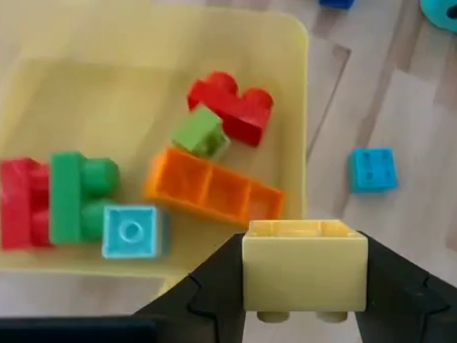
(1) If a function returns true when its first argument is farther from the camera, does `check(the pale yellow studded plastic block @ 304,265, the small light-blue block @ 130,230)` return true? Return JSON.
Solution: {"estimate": "no"}
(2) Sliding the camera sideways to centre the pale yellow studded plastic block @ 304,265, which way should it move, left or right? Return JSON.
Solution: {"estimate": "right"}
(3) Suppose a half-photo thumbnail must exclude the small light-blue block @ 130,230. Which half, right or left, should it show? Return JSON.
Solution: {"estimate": "right"}
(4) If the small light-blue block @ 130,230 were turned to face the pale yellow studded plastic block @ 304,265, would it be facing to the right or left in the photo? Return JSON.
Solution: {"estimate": "right"}
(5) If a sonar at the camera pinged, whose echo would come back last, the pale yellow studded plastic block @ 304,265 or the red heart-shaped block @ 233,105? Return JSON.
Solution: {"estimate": "the red heart-shaped block"}
